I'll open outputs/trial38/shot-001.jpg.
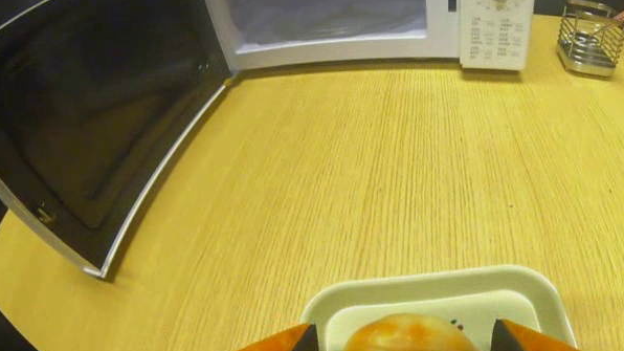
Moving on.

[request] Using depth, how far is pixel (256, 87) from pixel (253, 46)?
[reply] In the real scene, pixel (256, 87) and pixel (253, 46) are separated by 7.6 centimetres, point to point.
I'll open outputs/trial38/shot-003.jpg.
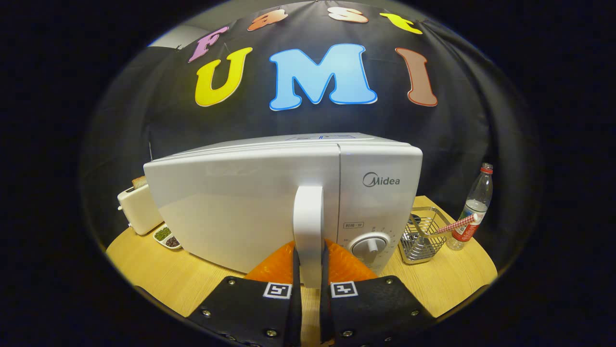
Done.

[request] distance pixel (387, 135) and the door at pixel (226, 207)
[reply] In the real scene, pixel (387, 135) and the door at pixel (226, 207) are separated by 49.0 centimetres, point to point.
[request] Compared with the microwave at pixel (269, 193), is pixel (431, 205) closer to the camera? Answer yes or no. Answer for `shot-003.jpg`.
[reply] No.
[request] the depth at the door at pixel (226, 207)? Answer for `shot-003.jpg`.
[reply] The scene depth at the door at pixel (226, 207) is 13.8 centimetres.
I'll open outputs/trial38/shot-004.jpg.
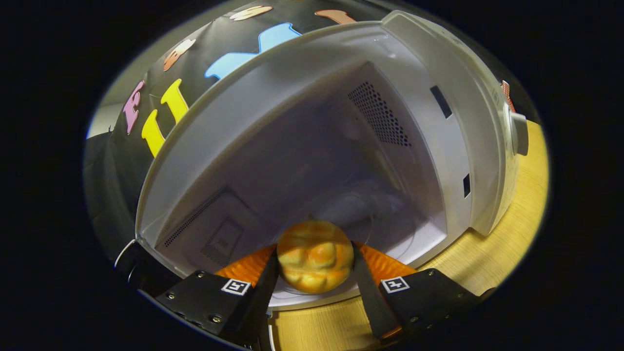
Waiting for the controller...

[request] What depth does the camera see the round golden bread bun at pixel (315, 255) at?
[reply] Along the camera's viewing axis, the round golden bread bun at pixel (315, 255) is 10.0 centimetres out.
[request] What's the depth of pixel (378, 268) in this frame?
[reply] Seen from the camera, pixel (378, 268) lies at a depth of 8.4 centimetres.
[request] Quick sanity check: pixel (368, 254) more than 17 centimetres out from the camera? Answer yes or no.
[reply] No.
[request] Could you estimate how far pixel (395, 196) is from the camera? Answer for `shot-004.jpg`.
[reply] From the lens, pixel (395, 196) is about 18.6 centimetres away.
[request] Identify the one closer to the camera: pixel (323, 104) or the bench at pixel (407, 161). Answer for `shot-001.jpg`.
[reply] Checking pixel (323, 104) against the bench at pixel (407, 161), the one with less depth is the bench at pixel (407, 161).
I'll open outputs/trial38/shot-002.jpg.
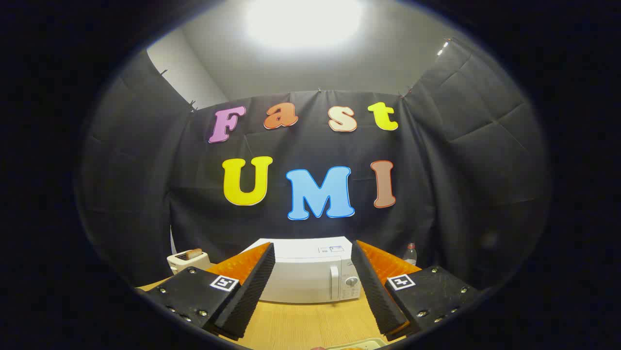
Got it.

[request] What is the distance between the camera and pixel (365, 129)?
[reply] Pixel (365, 129) appears at a camera distance of 91.1 centimetres.
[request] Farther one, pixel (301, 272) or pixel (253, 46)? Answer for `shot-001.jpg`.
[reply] Between pixel (301, 272) and pixel (253, 46), the greater distance from the camera belongs to pixel (253, 46).
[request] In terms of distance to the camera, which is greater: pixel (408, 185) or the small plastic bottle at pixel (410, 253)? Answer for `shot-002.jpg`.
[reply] Of pixel (408, 185) and the small plastic bottle at pixel (410, 253), the one sitting further away is pixel (408, 185).
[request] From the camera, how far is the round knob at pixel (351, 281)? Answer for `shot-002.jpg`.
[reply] Along the camera's viewing axis, the round knob at pixel (351, 281) is 38.4 centimetres out.
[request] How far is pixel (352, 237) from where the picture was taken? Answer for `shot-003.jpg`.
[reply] Pixel (352, 237) sits 13.7 centimetres from the camera.
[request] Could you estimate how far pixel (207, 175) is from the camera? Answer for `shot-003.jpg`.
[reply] Judging by eye, pixel (207, 175) is 12.5 centimetres from the camera.
